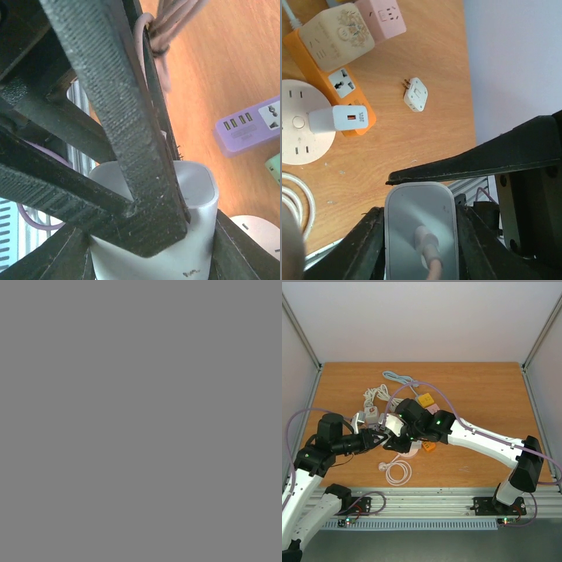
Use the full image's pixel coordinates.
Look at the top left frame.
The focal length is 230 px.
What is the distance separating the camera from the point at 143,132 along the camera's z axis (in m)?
0.05

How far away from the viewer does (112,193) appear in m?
0.06

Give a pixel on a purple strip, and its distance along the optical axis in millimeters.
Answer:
[257, 125], 290 millimeters

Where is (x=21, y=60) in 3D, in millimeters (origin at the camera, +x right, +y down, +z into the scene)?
(-47, -31, 92)

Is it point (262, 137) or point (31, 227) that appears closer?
point (262, 137)

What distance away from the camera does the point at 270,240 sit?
247 mm

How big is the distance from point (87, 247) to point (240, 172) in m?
0.27

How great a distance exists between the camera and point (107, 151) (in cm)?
9.6

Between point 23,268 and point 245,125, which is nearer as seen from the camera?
point 23,268

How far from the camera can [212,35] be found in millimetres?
386

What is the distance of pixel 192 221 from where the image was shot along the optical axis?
6.5cm

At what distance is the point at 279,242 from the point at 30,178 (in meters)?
0.28

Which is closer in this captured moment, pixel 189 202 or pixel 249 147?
pixel 189 202

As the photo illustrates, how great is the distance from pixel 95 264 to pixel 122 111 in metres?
0.06

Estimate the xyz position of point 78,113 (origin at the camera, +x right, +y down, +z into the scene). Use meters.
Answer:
(-0.026, -0.011, 0.100)

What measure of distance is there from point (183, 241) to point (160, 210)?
0.83 inches

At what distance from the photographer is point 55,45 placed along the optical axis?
89 millimetres

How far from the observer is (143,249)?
61mm
